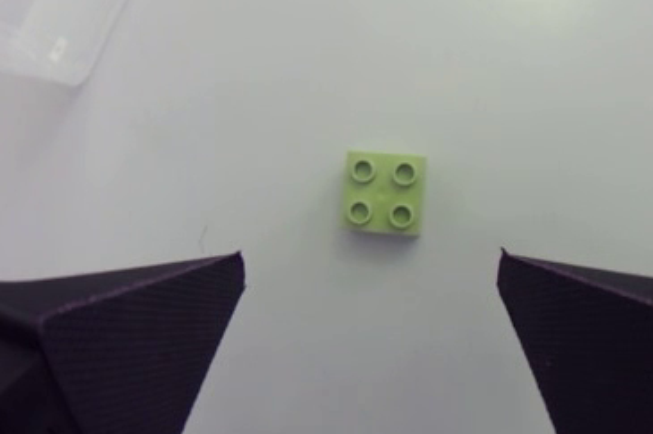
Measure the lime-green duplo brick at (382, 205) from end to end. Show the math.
True size ≈ 3.1 cm
Edges: (381, 233), (386, 155)
Size in pixels = √((386 - 381)² + (233 - 155)²) = 78 px
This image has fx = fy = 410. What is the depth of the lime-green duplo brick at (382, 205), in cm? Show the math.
Depth = focal length × true size / size in pixels = 410 × 3.1 / 78 = 16.3 cm
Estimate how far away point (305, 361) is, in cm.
17.2
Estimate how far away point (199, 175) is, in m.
0.190
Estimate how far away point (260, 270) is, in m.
0.180
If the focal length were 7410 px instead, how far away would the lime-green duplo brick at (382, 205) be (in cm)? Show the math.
Depth = focal length × true size / size in pixels = 7410 × 3.1 / 78 = 294.5 cm
